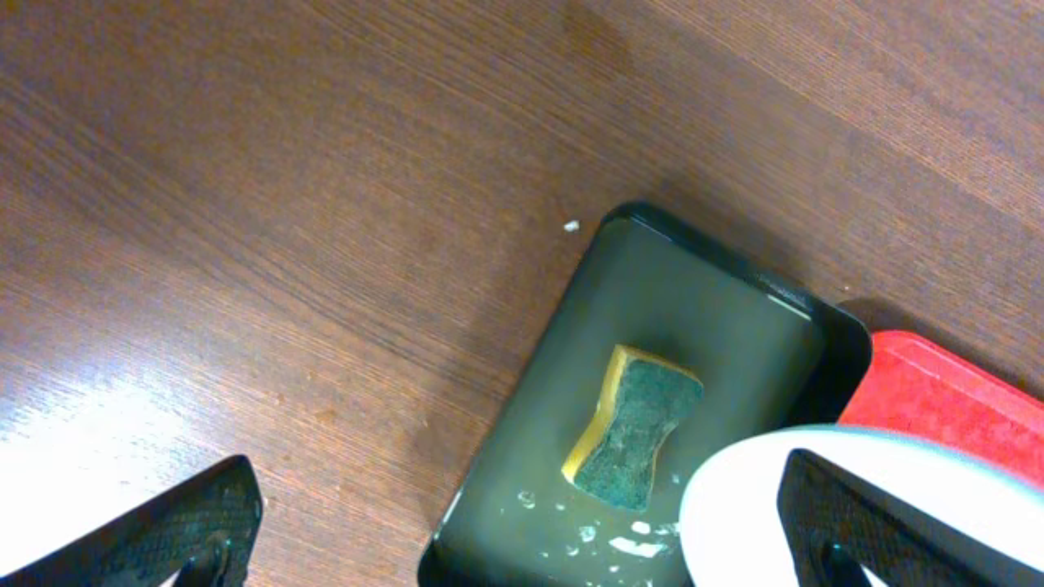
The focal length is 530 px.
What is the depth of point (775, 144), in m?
0.343
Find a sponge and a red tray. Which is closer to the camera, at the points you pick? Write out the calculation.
Sponge: at (650, 397), depth ≈ 32.4 cm
Red tray: at (925, 397), depth ≈ 36.6 cm
Depths: 32.4 < 36.6
Answer: sponge
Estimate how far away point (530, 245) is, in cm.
33.8
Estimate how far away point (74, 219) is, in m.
0.316
